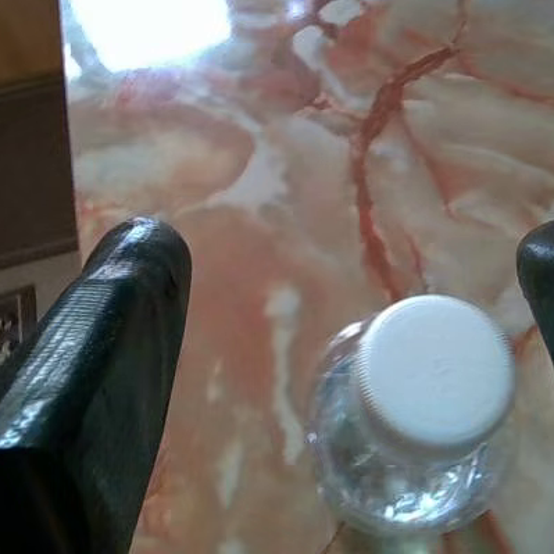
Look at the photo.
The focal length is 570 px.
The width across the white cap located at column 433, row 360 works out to 3 cm.
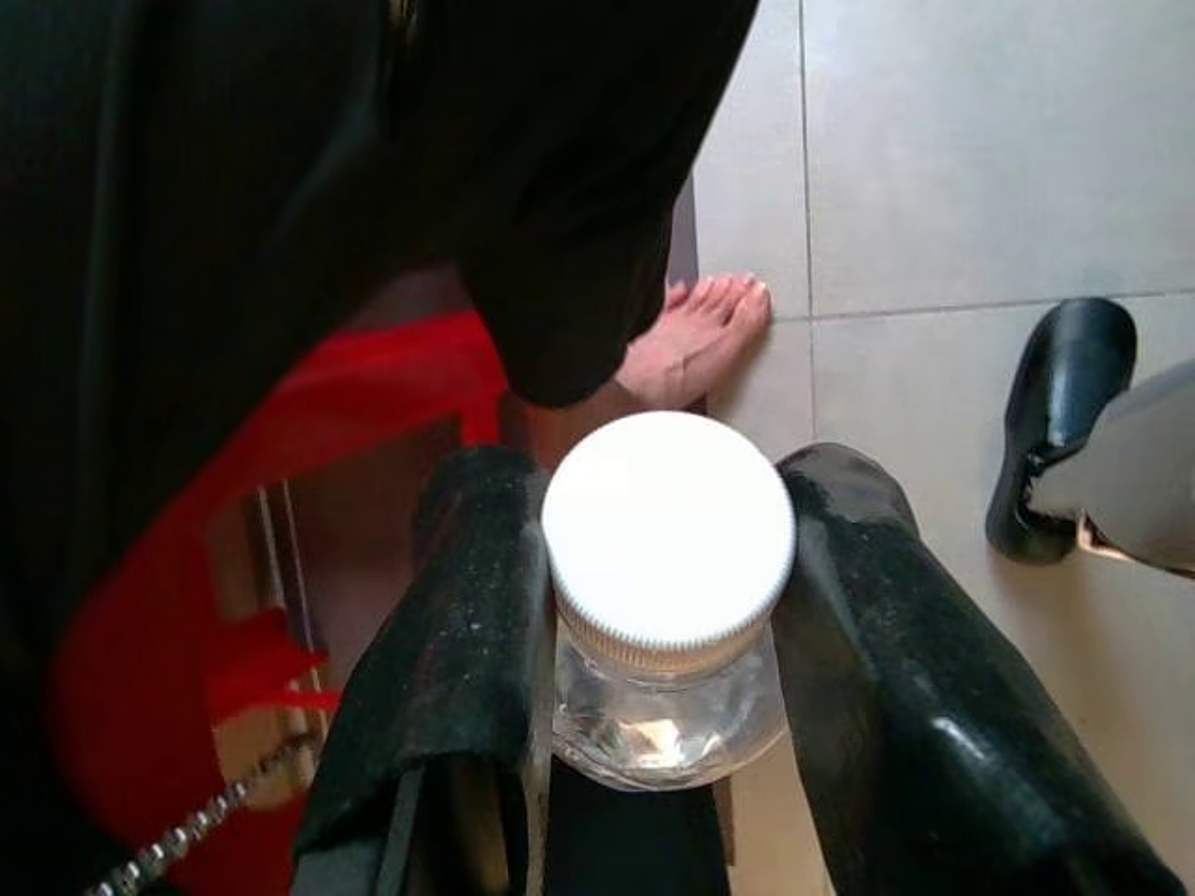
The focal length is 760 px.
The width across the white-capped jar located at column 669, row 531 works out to 2 cm.
